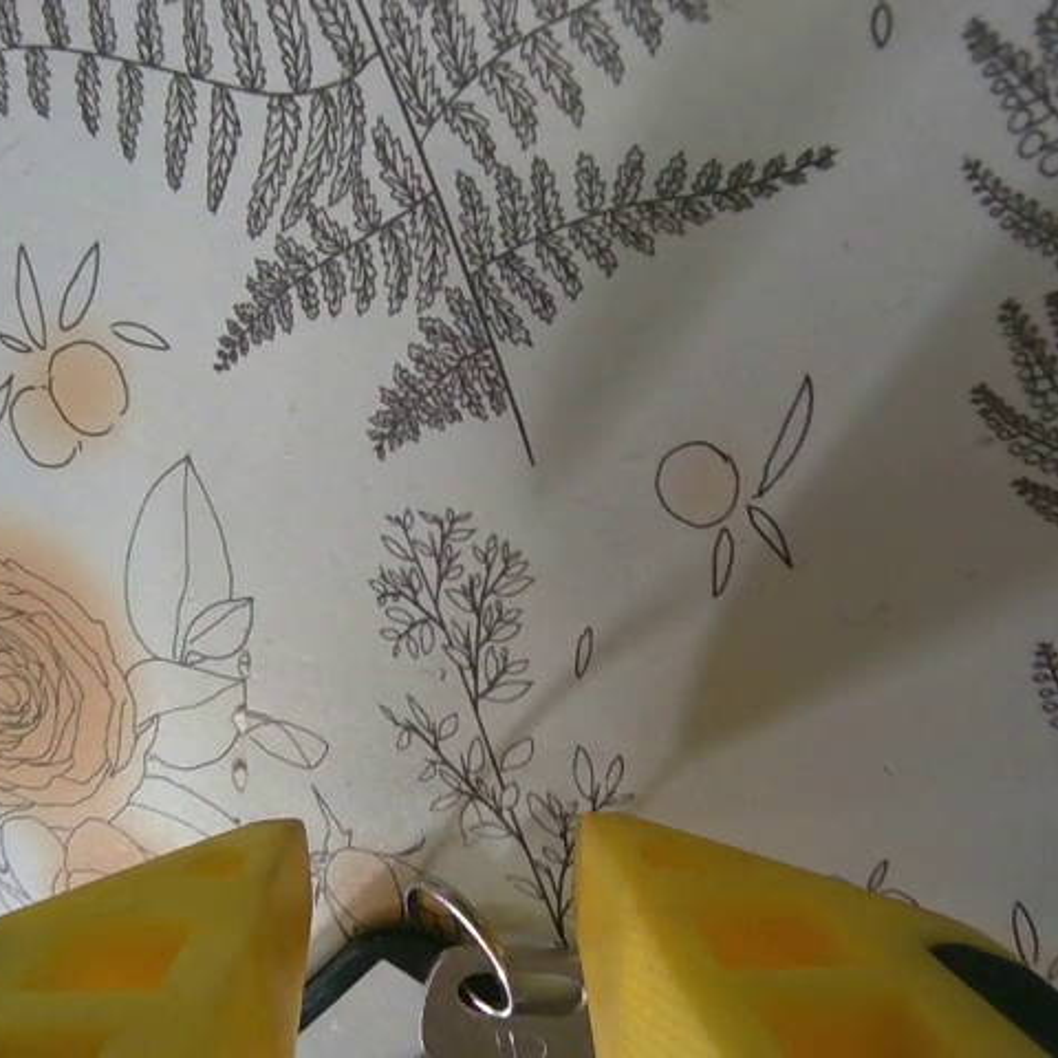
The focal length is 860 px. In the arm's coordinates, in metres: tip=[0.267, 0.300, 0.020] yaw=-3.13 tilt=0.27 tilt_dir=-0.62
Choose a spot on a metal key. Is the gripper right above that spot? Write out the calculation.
Metal key: at (477, 1006)
Spot straight below the gripper: (457, 812)
Gap right in the image ≈ 0.003 m
Gap up in the image ≈ -0.025 m
Image right, in the arm's axes = (cos(yaw), sin(yaw)) = (cos(-3.13), sin(-3.13)) = (-1.000, -0.012)
Image up, in the arm's axes = (-sin(yaw), cos(yaw)) = (0.012, -1.000)
Move = gap right × image right + gap up × image up = 0.003 × (-1.000, -0.012) + (-0.025) × (0.012, -1.000) = (-0.003, 0.025) m
Target = tip + move = (0.267, 0.300) + (-0.003, 0.025) = (0.264, 0.325) m
Length of the move = √((-0.003)² + 0.025²) = 0.025 m
Lined up (within 0.02 m)? 0.025 ≥ 0.02, so no
